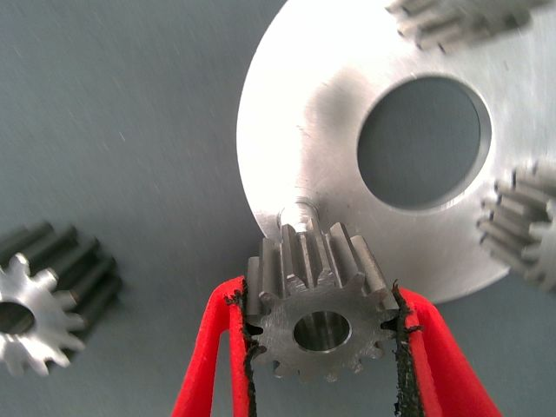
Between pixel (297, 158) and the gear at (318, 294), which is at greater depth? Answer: Pixel (297, 158).
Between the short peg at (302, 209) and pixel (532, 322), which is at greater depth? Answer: Pixel (532, 322).
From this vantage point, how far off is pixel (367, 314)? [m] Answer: 0.084 meters.
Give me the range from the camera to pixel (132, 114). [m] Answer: 0.126 meters.
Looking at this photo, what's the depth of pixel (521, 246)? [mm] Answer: 120 millimeters.
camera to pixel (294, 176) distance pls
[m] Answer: 0.130 meters.
